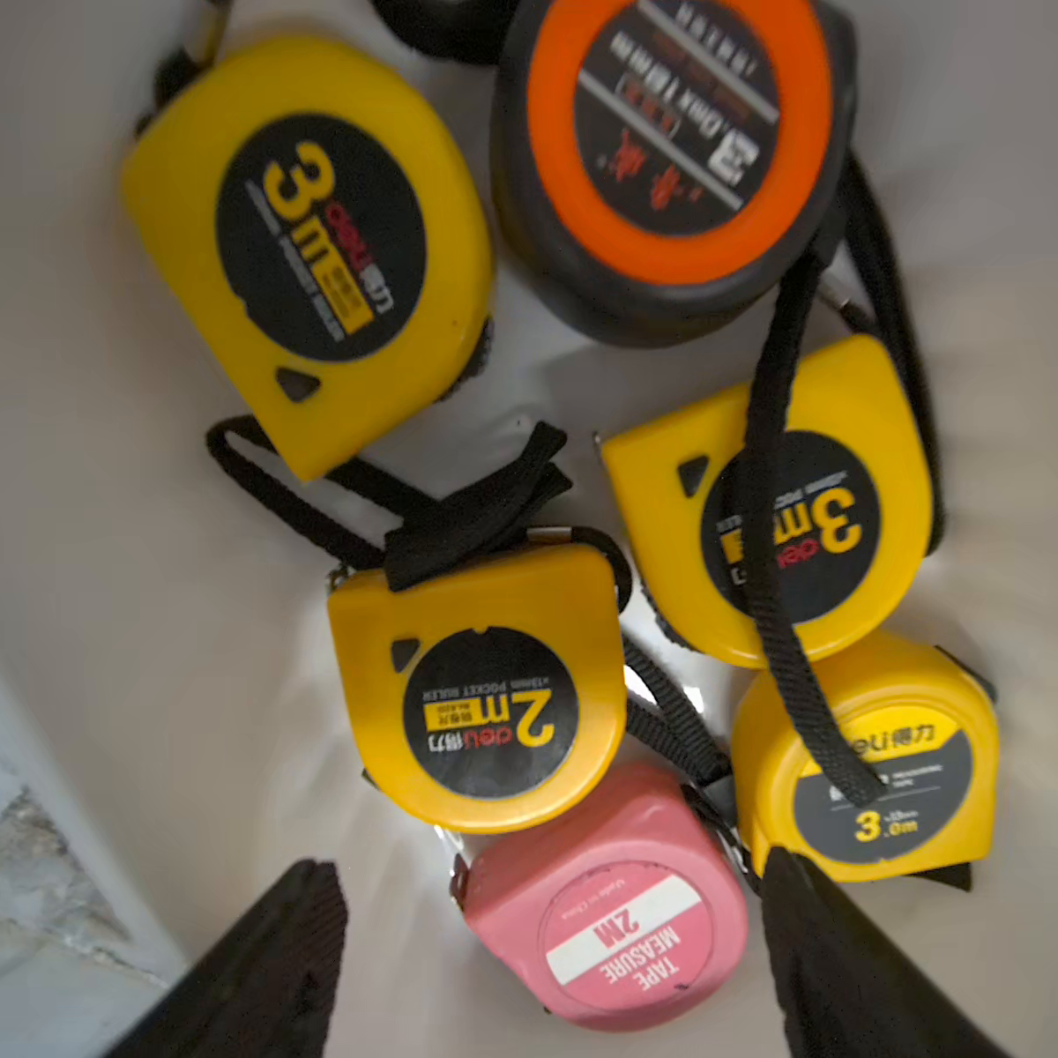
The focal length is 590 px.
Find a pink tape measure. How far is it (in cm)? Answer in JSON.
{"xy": [601, 901], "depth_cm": 14.2}
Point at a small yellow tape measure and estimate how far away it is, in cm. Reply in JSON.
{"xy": [912, 707], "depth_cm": 12.2}
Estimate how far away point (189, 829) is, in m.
0.09
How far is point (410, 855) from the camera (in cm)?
15.7
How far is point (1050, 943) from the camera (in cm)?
13.0
